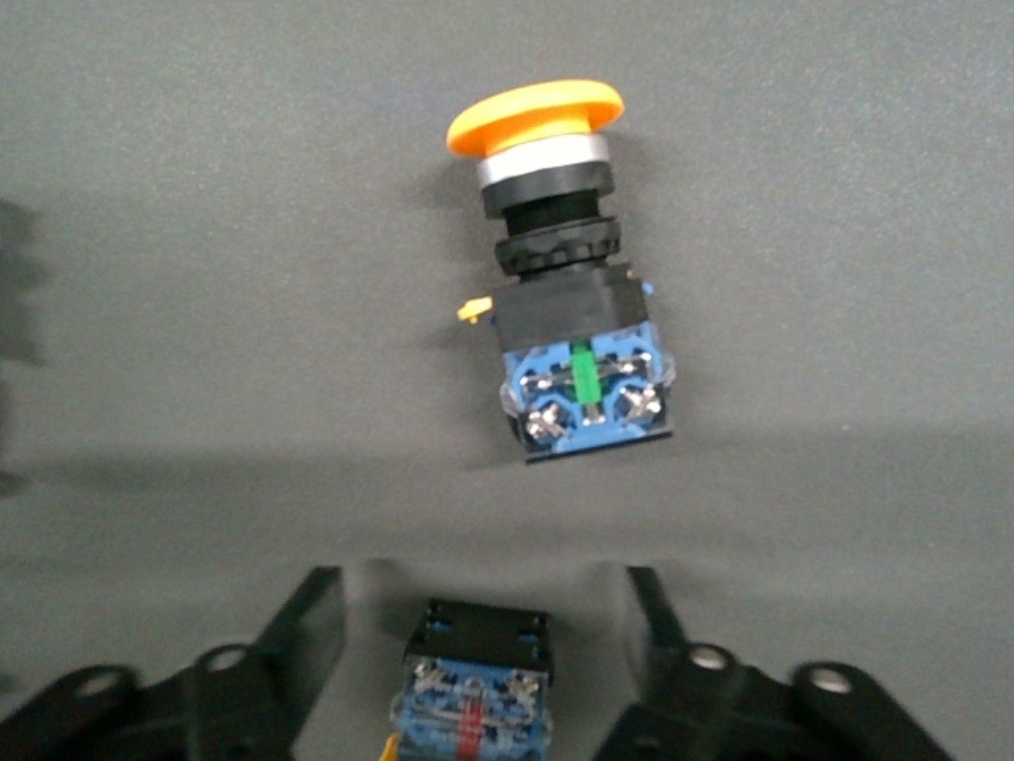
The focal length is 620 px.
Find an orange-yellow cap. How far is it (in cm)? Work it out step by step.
Position in the image: (567, 107)
Edges: (446, 135), (618, 95)
Span in the image = sqrt((618 - 446)^2 + (135 - 95)^2) = 177 px
True span: about 3.6 cm
Distance = focal length * true span / span in the image = 620 * 3.6 / 177 = 12.6 cm
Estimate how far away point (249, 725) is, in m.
0.087
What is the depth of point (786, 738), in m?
0.098
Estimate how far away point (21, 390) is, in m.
0.164
